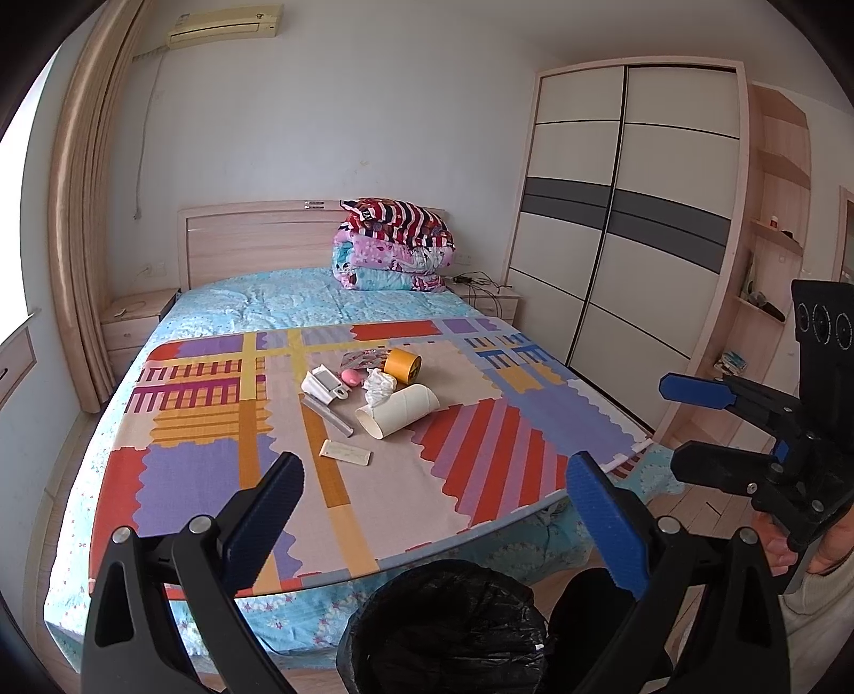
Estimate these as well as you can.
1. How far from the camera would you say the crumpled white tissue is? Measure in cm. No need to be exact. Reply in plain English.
The camera sees the crumpled white tissue at a depth of 46cm.
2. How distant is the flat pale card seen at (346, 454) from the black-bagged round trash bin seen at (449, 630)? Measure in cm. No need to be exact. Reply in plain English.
The 3D distance between the black-bagged round trash bin and the flat pale card comes to 32cm.
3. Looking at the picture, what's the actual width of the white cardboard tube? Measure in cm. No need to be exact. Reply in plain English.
The white cardboard tube has a width of 4cm.
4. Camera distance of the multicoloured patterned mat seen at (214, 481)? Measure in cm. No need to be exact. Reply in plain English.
The image puts the multicoloured patterned mat at a depth of 28cm.
